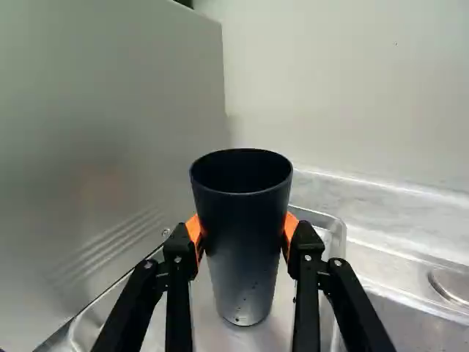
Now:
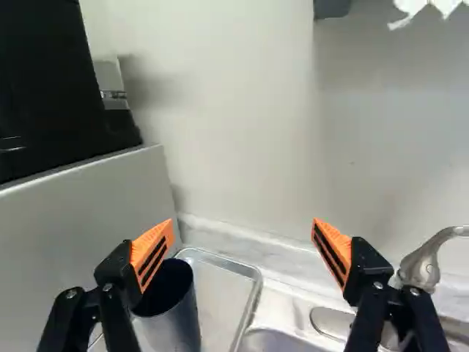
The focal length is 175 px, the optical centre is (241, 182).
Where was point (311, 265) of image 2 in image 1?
[422, 214]
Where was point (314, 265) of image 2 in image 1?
[427, 214]
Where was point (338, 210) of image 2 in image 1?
out of view
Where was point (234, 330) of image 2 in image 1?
hidden
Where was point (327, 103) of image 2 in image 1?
out of view
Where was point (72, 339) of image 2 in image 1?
on the gripper
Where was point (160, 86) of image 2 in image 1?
out of view
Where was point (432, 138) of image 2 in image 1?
out of view
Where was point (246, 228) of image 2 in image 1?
[317, 166]
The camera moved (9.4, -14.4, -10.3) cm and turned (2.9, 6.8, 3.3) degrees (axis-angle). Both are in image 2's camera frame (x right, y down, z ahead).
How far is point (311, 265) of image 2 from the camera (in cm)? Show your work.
In image 1: (422, 214)
Lens distortion: small
Without the rotation = (422, 214) rotated by (-2.9, -6.8, -3.3) degrees = (386, 210)
Parallax in x = 386 - 311 = 75 px
Pixels from centre = 386 - 241 = 145 px
Depth = (focal length * move right - pixels from centre * move ahead) / parallax = (175 * 9.4 - 145 * (-10.3)) / 75 = (1645 - (-1493.5)) / 75 = 3138.5 / 75 = 41.8 cm
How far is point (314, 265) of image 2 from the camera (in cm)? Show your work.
In image 1: (427, 214)
Lens distortion: too large to triangulate
Depth by eye: about 40.7 cm
